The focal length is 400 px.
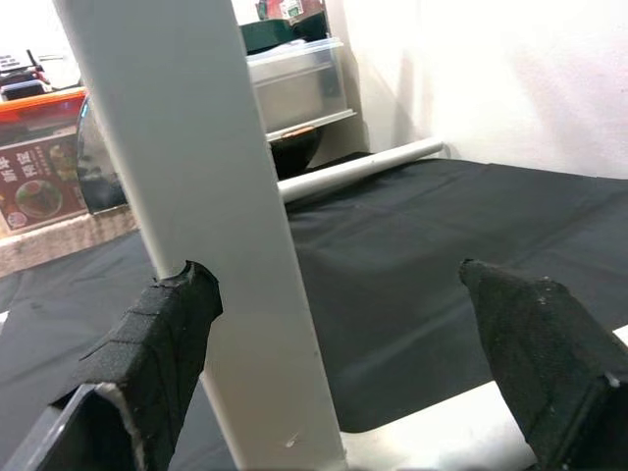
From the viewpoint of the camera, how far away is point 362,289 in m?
0.364

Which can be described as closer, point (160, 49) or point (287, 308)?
point (160, 49)

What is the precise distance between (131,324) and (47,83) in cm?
115.9

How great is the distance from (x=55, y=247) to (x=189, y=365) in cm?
104.5

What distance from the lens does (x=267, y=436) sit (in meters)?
0.139

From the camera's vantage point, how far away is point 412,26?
672mm

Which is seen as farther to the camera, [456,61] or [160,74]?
[456,61]

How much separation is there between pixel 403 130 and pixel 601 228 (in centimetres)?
45.6

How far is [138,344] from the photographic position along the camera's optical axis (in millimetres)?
67

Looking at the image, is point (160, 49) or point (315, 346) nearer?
point (160, 49)

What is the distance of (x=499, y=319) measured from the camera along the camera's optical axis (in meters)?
0.088

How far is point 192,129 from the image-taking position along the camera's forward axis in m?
0.104

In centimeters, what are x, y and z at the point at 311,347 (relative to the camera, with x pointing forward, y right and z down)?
(13.2, -0.3, 3.6)

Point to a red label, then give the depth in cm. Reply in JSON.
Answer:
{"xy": [39, 191], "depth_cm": 93.6}

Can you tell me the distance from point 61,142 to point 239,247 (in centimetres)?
102.5

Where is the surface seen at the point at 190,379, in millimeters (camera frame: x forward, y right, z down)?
(85, -27, 30)

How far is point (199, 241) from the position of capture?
10.8 cm

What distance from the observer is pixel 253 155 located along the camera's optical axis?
11.0 centimetres
